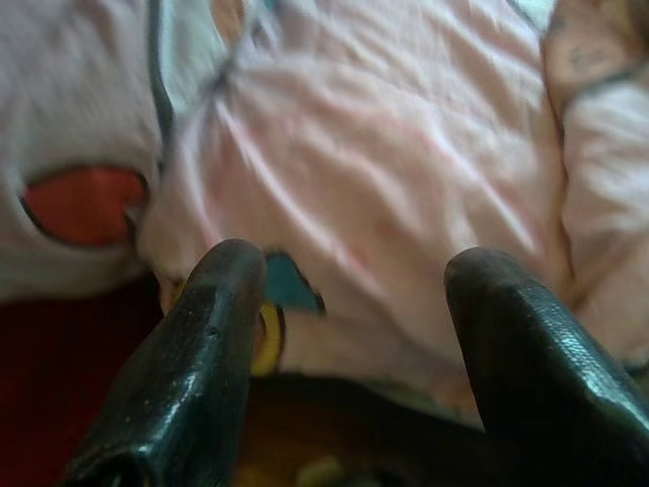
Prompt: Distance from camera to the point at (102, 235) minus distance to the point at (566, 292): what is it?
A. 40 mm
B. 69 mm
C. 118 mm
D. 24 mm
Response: A.

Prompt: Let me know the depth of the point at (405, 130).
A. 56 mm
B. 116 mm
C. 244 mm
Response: C.

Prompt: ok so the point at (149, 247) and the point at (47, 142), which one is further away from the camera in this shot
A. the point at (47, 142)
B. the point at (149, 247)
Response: B.

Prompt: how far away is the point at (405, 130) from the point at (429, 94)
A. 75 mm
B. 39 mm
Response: B.

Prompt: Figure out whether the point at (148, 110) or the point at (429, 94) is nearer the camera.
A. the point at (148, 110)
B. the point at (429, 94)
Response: A.

